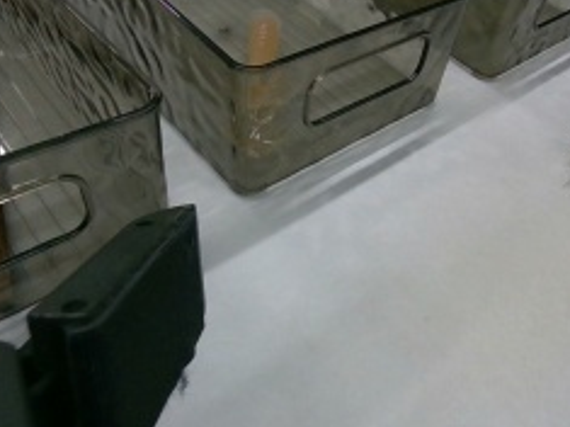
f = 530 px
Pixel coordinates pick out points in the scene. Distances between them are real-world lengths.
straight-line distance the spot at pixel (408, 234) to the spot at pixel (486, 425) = 9.4 centimetres
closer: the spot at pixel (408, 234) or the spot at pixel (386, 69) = the spot at pixel (408, 234)
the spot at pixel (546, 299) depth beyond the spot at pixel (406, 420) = 3.6 centimetres
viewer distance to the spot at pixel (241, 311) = 22.3 centimetres
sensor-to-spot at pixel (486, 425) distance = 19.5 centimetres
